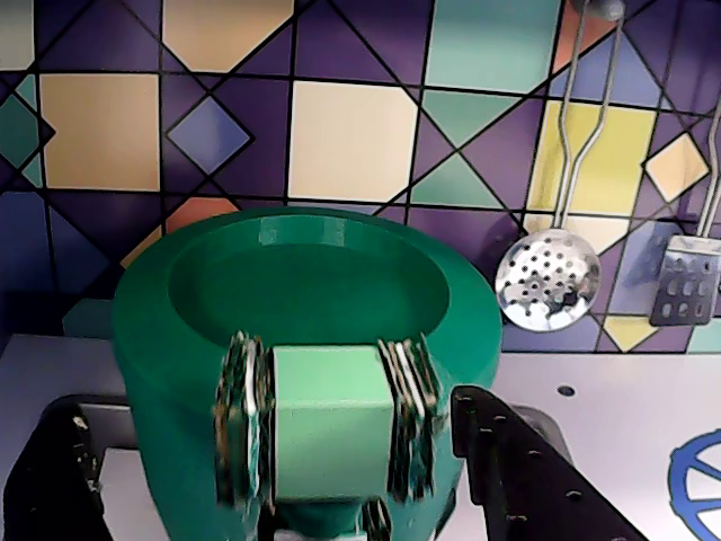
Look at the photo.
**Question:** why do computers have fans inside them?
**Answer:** they move air over hot parts like the processor so they don't overheat.

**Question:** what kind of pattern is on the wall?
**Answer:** it's a geometric mosaic of squares, diamonds and triangles in different colors, separated by dark lines.

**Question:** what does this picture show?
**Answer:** a big green object with a round hollow in its top sits between black gripper fingers, with metal kitchen utensils hanging against a colorful wall behind it.

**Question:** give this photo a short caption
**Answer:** green object near hanging utensils

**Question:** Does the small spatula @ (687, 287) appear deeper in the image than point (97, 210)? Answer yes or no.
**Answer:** Yes

